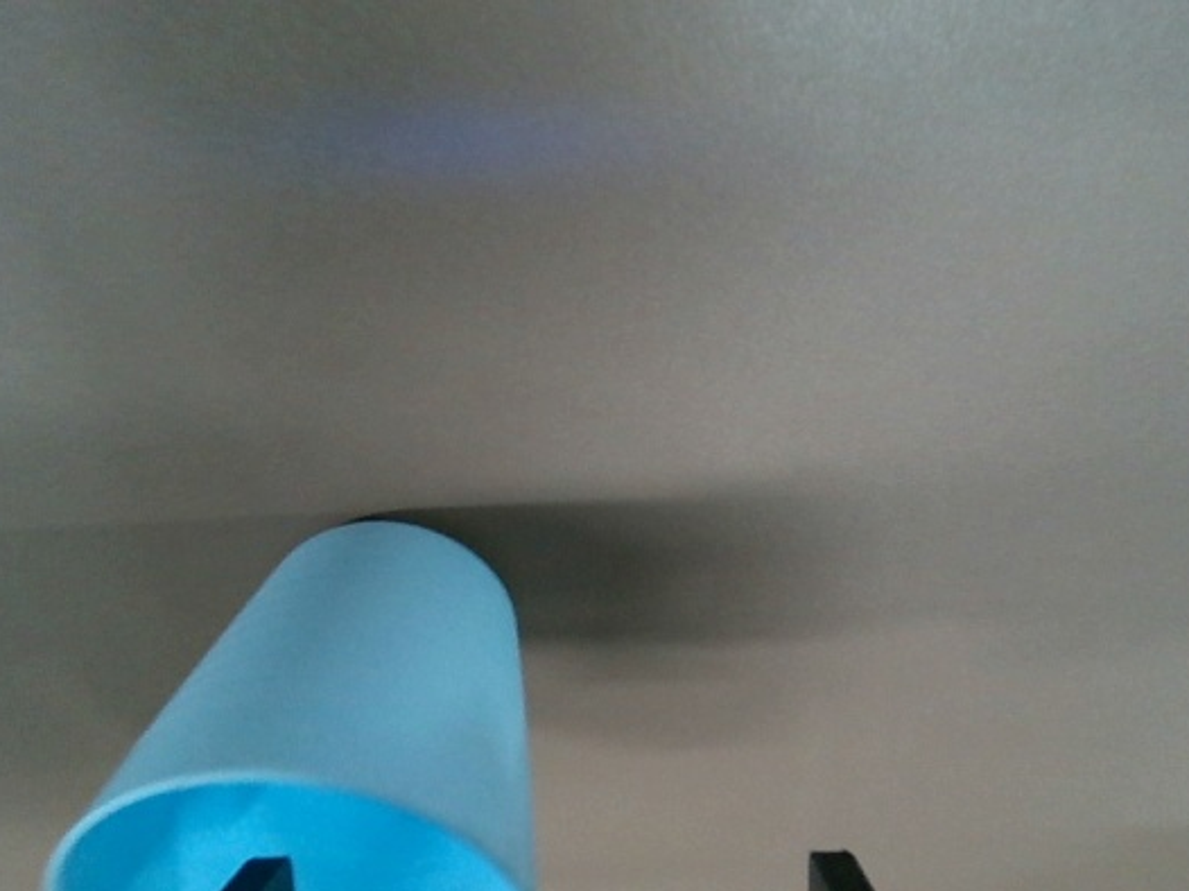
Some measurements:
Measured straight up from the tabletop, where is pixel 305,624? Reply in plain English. It's 4.3 cm up.
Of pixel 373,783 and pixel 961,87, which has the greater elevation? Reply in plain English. Pixel 373,783 is higher.
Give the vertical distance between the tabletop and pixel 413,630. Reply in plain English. Its height is 4.0 cm.
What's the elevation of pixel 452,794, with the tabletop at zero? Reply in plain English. It's 7.6 cm up.
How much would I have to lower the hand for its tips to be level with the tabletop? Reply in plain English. I'd estimate 6.3 cm.
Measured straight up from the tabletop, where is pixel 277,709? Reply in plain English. It's 6.8 cm up.
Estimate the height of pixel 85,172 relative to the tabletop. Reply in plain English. Its height is 0.0 cm.
